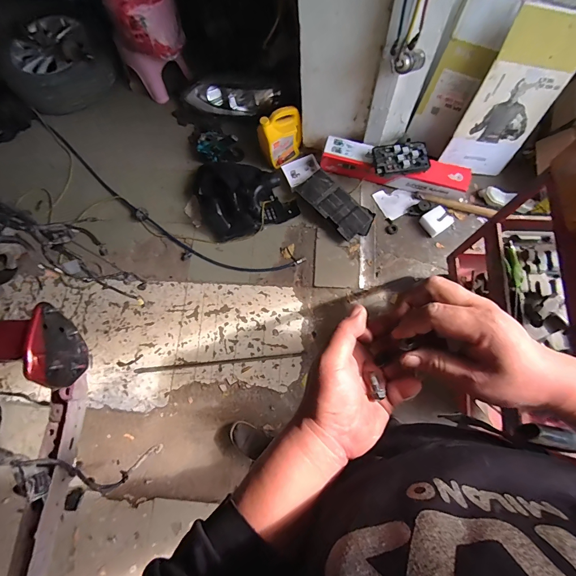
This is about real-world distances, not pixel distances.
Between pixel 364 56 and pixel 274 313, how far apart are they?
1.056 metres

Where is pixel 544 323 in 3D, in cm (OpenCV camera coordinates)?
(76.6, 10.6, 99.7)

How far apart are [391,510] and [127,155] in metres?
2.026

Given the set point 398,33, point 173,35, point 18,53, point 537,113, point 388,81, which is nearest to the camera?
point 398,33

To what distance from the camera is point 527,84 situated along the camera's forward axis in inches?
50.64

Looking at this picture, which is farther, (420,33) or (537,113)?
(537,113)

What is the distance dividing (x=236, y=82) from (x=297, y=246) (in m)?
0.913

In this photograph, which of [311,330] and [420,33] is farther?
[311,330]

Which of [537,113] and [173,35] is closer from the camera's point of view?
[537,113]

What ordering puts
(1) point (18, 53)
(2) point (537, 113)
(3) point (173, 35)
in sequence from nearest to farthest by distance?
(2) point (537, 113)
(3) point (173, 35)
(1) point (18, 53)

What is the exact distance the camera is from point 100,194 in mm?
1710

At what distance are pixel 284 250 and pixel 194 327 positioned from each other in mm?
547

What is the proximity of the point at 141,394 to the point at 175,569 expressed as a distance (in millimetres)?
1307

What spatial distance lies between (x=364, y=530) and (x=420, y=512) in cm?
3.9

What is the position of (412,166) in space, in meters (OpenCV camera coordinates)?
(0.553, -0.543, 1.485)

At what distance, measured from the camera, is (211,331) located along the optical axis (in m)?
1.498

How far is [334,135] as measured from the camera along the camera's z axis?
1.586 meters

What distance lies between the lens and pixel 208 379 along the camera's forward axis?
1.439m

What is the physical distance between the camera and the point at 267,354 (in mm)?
1459

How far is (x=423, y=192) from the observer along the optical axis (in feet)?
5.293

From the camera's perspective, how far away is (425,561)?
18.8 centimetres

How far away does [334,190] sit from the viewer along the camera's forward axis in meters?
1.583

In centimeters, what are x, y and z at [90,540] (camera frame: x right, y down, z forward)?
(-77.2, 98.7, 130.1)
